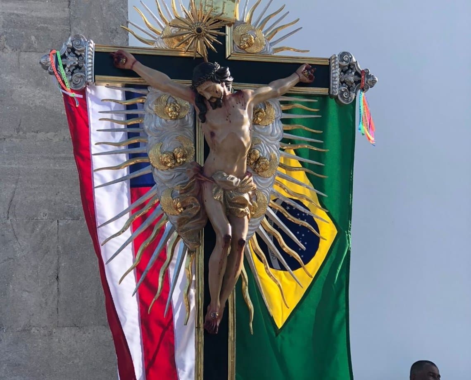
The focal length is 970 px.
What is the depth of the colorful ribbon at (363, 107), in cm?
326.0
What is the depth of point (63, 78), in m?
3.08
